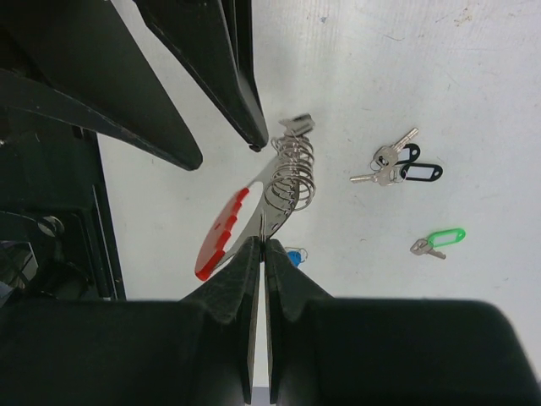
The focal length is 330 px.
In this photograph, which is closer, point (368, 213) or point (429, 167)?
point (429, 167)

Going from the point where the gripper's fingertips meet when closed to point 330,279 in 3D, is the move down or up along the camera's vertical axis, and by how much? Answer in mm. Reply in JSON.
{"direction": "down", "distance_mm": 88}

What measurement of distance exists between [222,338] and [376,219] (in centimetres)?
38.8

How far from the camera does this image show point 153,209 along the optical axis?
0.40 m

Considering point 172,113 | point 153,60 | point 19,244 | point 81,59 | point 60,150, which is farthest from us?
point 19,244

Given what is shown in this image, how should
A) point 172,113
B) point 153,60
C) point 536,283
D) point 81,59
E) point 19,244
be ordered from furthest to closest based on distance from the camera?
point 536,283 → point 19,244 → point 153,60 → point 172,113 → point 81,59

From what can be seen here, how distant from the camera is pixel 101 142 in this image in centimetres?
35.6

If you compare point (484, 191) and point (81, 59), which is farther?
point (484, 191)

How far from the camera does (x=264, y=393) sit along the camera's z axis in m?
0.61

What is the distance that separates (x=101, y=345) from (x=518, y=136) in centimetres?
44.3

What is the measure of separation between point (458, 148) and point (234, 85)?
0.34 meters

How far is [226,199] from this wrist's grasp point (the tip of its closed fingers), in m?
0.25

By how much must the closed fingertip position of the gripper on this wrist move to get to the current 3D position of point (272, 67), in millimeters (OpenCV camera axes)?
(7, -148, 170)

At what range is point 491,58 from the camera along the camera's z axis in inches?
12.50

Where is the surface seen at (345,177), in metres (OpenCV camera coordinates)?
(0.087, -0.028, 0.379)

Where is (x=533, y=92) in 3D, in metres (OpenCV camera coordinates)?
(0.269, -0.111, 0.334)

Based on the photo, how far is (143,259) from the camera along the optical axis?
0.44m

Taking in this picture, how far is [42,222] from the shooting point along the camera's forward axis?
0.40 meters

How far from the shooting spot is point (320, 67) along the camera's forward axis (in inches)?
12.60

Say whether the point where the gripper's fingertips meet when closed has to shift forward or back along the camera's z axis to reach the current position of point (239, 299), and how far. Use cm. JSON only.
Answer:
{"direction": "back", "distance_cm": 7.1}

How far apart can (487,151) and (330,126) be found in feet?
0.59

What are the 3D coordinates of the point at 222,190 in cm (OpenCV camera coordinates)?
(-5.3, -1.3, 38.6)

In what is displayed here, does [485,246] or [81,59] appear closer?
[81,59]

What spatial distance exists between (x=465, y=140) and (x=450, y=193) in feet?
0.21

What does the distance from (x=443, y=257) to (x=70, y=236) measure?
47.8cm

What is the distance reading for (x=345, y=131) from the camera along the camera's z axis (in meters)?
0.35

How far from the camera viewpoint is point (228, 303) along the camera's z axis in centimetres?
7.4
